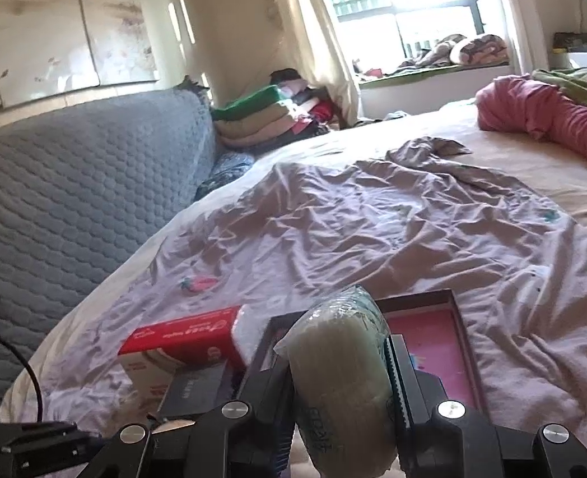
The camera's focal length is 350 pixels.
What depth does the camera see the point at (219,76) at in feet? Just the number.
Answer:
9.0
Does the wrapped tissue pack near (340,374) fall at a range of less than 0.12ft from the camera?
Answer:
no
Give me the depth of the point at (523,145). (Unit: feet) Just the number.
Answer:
2.7
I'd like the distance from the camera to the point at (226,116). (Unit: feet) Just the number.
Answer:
6.6
